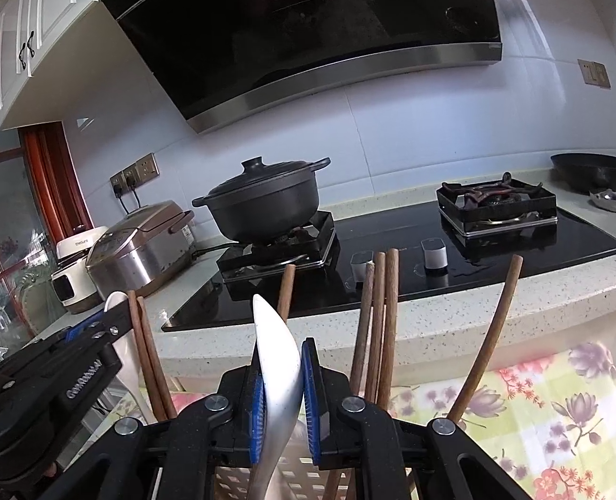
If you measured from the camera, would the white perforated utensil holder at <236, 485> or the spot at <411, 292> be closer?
The white perforated utensil holder at <236, 485>

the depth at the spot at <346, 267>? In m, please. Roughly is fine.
Approx. 0.48 meters

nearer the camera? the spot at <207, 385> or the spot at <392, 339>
The spot at <392, 339>

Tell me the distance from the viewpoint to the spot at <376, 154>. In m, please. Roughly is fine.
Approx. 0.78 meters

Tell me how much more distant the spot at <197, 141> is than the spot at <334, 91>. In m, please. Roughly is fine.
Approx. 0.12 meters

